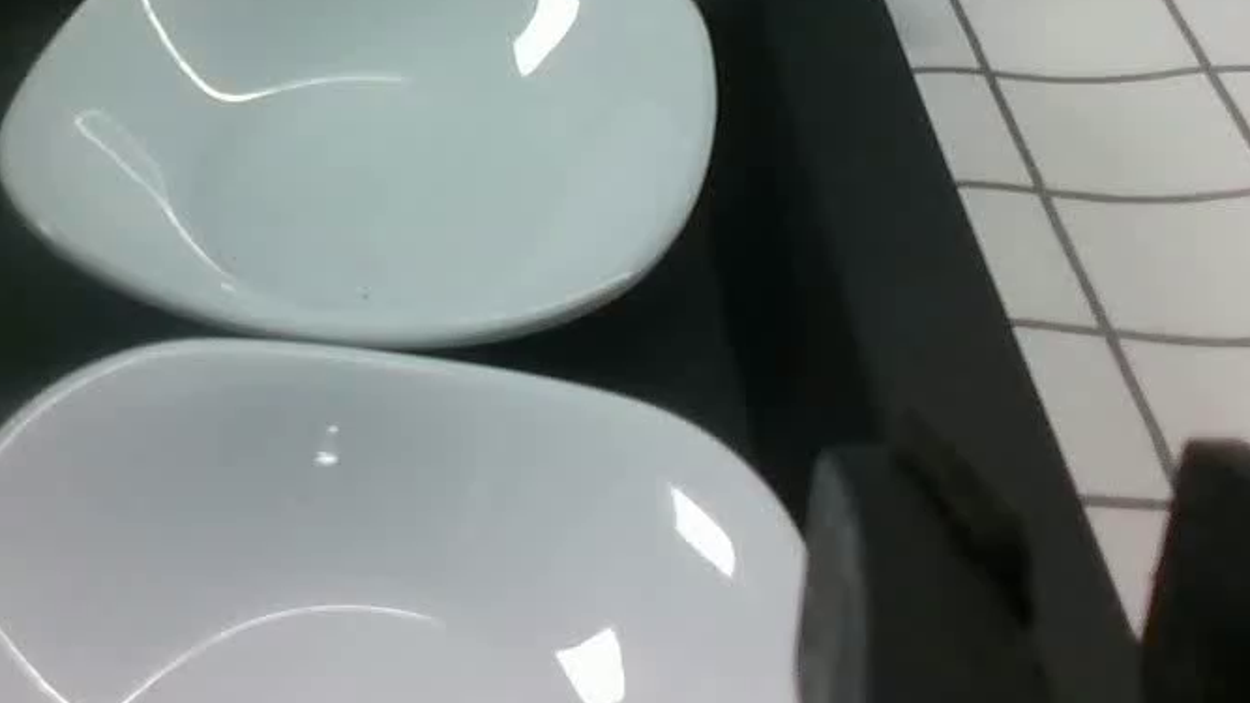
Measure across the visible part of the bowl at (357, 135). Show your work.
True span ~ 12.6 cm
Edges: (25, 80), (702, 176)
Apparent span = sqrt((702 - 25)**2 + (176 - 80)**2) = 684 px
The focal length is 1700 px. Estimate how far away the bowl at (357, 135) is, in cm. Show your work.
Distance = focal length * true span / apparent span = 1700 * 12.6 / 684 = 31.3 cm
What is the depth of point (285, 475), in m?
0.26
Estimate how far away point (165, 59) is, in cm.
33.8
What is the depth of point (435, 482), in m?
0.26
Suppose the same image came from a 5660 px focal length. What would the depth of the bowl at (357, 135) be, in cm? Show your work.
Distance = focal length * true span / apparent span = 5660 * 12.6 / 684 = 104.3 cm
